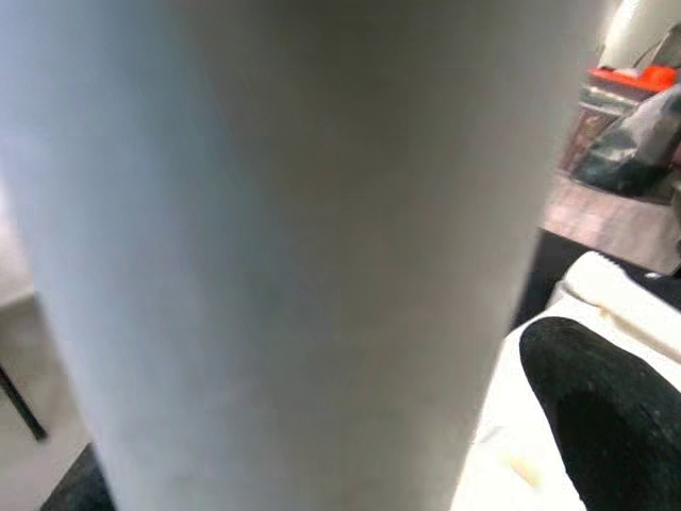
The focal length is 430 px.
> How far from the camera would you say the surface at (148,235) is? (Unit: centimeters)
Around 4.8 cm.
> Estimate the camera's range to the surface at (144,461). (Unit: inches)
Looks like 2.4 in.
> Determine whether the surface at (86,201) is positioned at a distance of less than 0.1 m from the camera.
yes
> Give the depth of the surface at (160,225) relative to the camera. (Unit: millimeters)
47 mm from the camera.
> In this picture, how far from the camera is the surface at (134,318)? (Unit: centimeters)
Somewhere near 5.3 cm.
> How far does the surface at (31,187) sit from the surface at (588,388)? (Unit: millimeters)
approx 87 mm
